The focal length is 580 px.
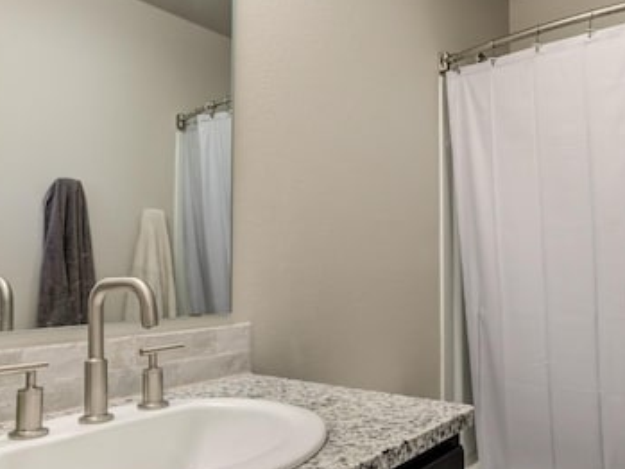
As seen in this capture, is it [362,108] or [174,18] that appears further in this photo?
[362,108]

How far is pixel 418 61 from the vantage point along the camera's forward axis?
1.98 metres

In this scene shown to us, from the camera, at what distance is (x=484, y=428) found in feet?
6.44

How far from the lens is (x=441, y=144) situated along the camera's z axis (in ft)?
6.90

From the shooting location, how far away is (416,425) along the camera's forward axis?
0.85 meters

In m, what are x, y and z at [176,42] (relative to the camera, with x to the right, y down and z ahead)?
(-0.28, -0.40, 1.23)

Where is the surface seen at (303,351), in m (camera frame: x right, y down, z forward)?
(-0.02, 0.29, 1.43)

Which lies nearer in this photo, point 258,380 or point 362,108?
point 258,380

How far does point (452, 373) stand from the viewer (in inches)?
81.3

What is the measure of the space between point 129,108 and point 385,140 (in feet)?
2.88

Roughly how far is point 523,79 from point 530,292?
713 millimetres

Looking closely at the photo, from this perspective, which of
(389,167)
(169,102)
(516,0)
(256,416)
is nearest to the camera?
(256,416)

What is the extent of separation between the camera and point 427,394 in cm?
194

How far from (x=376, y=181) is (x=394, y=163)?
0.13m

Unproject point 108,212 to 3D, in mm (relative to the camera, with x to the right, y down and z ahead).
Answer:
(-369, -40, 1093)

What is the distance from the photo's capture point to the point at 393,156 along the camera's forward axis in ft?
5.99

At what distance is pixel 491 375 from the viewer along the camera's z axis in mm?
1947

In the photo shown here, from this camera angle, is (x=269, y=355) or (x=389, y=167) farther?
(x=389, y=167)

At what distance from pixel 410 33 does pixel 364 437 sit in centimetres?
152

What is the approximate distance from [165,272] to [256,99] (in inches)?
18.4

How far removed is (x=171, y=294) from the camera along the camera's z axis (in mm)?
1180

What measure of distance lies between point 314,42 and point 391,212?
0.57 metres

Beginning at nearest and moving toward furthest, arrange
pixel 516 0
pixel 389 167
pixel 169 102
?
pixel 169 102 < pixel 389 167 < pixel 516 0
